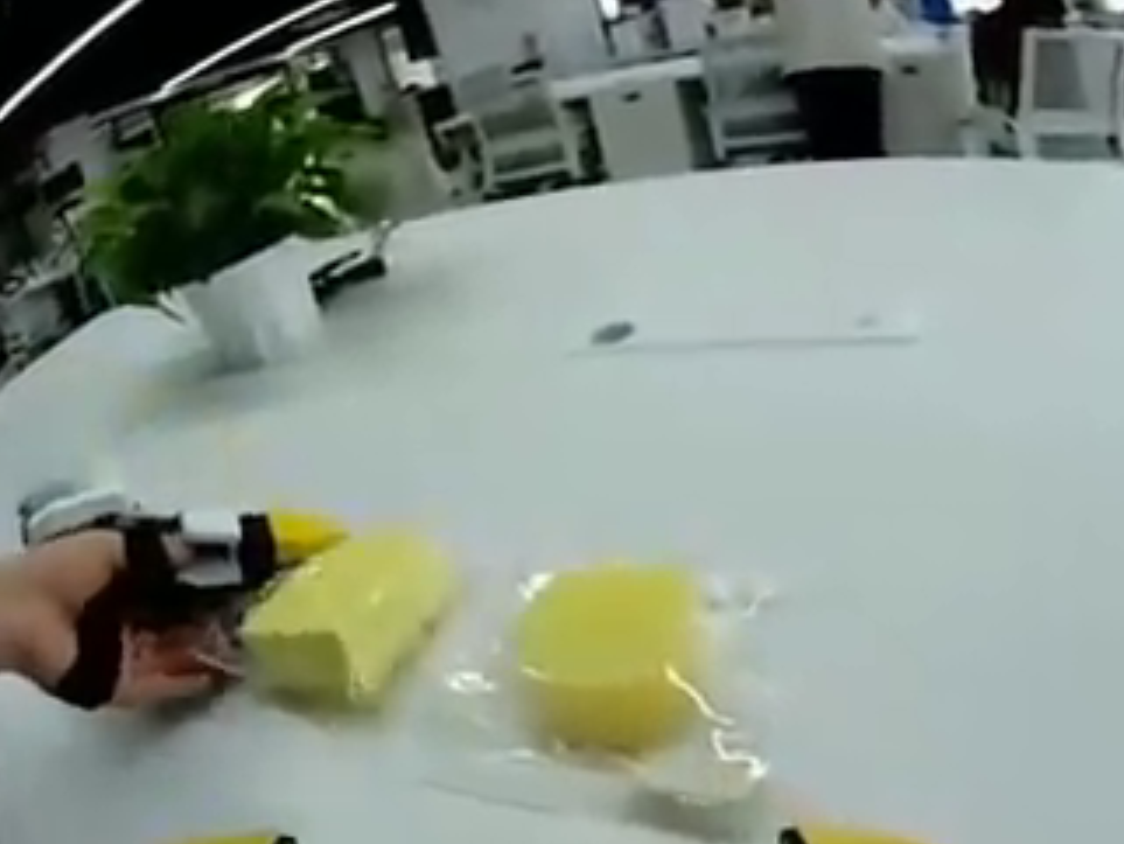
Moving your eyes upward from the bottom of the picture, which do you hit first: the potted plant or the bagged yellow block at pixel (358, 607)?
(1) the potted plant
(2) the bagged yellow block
2
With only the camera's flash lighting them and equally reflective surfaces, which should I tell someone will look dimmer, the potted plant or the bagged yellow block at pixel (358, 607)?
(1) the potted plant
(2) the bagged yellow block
1
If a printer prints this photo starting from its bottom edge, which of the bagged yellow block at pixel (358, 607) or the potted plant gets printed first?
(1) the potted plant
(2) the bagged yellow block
2
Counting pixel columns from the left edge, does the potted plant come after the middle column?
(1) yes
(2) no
2
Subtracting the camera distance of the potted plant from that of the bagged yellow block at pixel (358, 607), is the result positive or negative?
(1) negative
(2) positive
1
